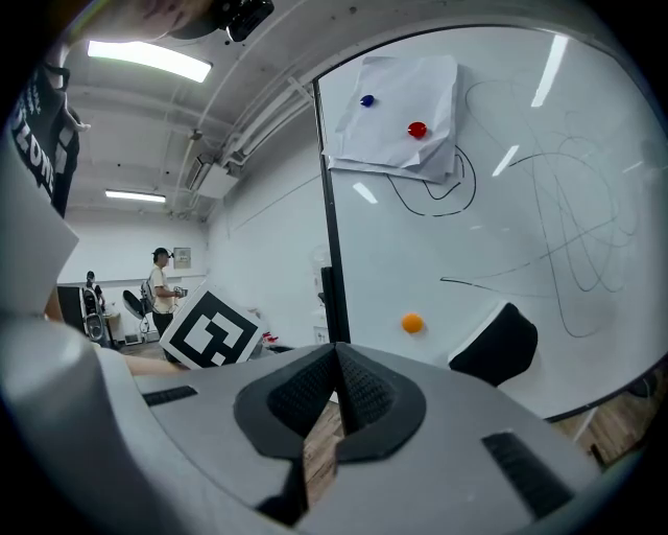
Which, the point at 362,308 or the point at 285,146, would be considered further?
the point at 285,146

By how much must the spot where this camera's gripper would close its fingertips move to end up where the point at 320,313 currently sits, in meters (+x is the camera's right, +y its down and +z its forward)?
(-0.103, 0.315, 1.064)

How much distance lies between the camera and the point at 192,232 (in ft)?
11.67

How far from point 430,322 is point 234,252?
323.2 centimetres

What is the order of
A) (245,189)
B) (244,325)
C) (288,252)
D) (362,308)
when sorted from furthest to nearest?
(245,189), (288,252), (362,308), (244,325)

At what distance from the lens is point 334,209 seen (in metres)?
0.28

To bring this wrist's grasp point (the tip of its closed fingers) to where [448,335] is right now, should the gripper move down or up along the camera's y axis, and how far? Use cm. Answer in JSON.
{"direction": "down", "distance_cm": 4.5}

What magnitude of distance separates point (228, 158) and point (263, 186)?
701 mm

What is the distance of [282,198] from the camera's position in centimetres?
188.4

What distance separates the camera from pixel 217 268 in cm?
326.8

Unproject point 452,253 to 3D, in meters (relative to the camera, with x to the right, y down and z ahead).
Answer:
(0.156, -0.017, 0.181)

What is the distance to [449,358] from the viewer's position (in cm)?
16.9

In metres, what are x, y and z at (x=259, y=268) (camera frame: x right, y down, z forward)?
(-1.106, 0.032, 2.162)

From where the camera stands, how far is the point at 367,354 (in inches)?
3.39

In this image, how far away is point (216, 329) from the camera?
0.10m

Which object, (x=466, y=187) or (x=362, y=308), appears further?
(x=362, y=308)

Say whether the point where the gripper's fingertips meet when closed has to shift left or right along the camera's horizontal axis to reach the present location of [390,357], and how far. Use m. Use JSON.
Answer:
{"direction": "right", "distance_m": 0.040}

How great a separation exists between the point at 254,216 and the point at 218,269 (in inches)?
76.35

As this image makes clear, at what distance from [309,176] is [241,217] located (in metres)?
1.65

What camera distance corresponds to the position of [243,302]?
247.0 cm

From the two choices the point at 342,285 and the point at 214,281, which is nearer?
the point at 342,285

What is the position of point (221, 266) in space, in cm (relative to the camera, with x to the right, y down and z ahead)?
(-254.0, 2.5, 308.2)

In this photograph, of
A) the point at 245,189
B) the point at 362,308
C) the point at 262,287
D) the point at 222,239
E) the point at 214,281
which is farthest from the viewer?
the point at 214,281

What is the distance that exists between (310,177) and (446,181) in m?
1.75

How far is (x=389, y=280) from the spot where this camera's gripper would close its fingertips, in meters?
0.15

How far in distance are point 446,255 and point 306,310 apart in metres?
1.60

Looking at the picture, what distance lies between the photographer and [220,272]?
3.14 metres
